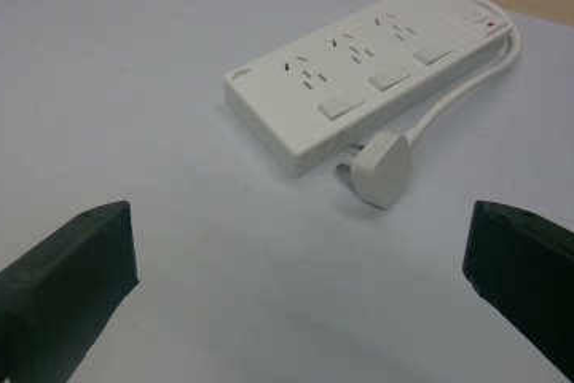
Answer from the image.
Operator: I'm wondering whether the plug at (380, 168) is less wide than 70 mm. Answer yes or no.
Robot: yes
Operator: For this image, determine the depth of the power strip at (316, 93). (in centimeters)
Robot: 23.1
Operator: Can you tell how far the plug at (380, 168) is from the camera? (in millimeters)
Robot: 190
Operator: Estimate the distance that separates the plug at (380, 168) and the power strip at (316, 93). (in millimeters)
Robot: 72
